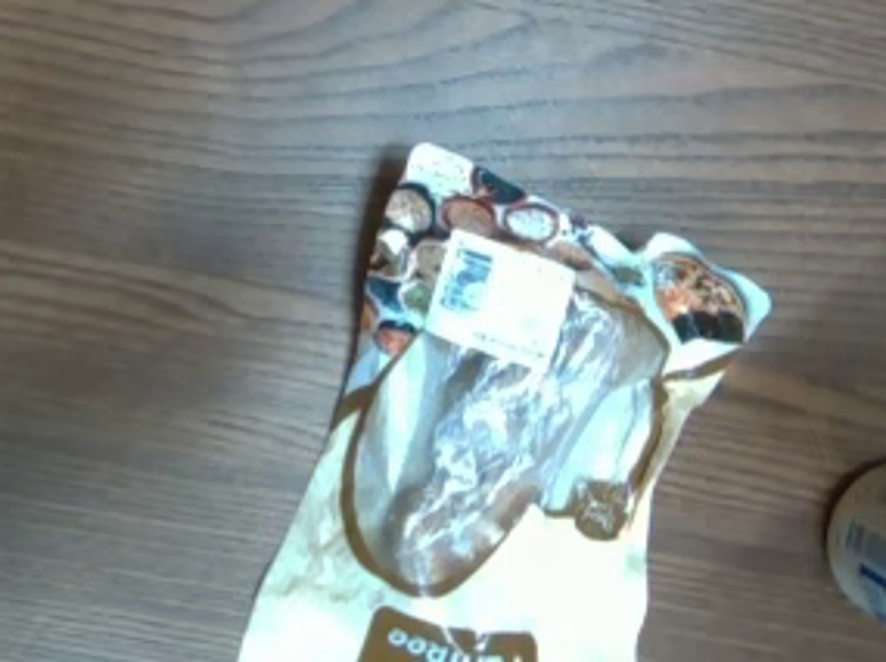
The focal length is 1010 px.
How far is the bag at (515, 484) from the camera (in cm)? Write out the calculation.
Physical size ~ 13.3 cm
Edges: (331, 422), (649, 530)
Size in the image = sqrt((649 - 331)**2 + (530 - 422)**2) = 336 px
Distance from the camera = focal length * physical size / size in the image = 1010 * 13.3 / 336 = 40.0 cm
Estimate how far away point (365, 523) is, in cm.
38.8
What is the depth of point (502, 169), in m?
0.399
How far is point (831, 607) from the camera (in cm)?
41.8
